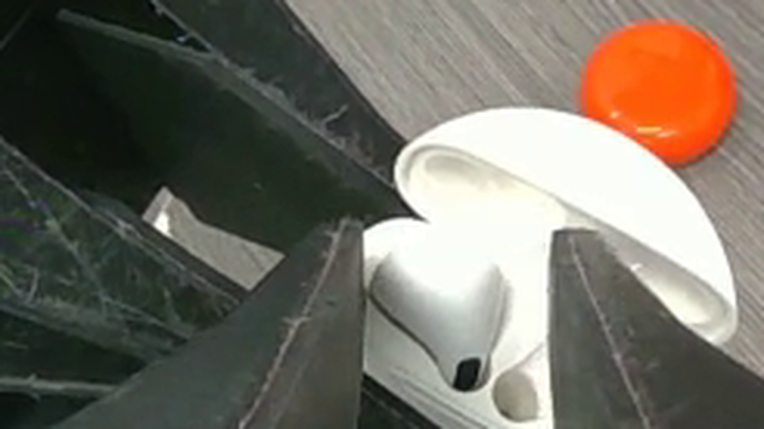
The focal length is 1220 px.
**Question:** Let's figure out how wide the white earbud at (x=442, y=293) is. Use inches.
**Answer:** 0.7 inches

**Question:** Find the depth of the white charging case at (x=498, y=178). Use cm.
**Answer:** 15.4 centimetres

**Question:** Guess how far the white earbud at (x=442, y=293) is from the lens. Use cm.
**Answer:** 15.0 centimetres

